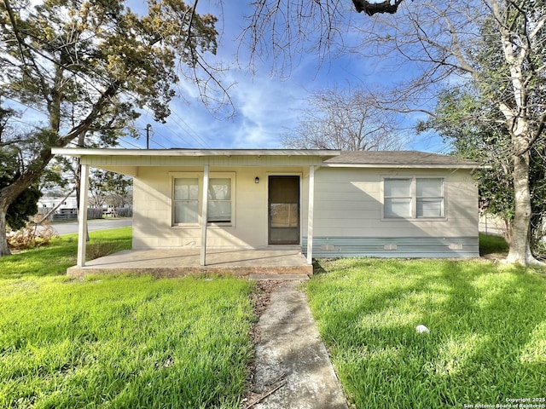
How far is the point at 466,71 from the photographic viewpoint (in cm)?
595

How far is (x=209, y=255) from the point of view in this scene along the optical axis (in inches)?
235

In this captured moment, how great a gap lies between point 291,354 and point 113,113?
9.55m

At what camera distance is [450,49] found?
5.99 metres

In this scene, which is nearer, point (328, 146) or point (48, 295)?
point (48, 295)

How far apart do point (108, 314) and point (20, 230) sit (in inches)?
327

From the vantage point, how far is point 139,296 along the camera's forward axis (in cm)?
352

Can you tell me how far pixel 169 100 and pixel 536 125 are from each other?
9.85 meters

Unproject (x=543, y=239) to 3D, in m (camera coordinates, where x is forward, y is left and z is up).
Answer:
(5.99, -6.93, -0.91)

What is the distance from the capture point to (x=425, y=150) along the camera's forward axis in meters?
8.53

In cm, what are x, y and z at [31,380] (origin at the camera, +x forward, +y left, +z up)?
(187, 193, -141)

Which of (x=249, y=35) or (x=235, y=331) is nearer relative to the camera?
(x=235, y=331)

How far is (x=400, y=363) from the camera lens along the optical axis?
2072mm

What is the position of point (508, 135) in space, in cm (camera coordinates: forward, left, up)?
(584, -590, 172)

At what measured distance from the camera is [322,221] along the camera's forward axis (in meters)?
6.63

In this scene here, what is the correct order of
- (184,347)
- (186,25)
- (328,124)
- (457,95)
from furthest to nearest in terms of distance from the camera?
(328,124) → (457,95) → (186,25) → (184,347)

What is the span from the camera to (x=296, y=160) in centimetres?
496

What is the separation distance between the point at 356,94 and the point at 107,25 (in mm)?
7409

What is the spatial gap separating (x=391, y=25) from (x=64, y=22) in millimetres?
8042

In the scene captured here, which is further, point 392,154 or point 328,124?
point 328,124

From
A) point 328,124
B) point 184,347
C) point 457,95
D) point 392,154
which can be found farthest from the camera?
point 328,124

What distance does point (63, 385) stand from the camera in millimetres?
1813

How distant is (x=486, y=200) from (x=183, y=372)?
28.3 ft
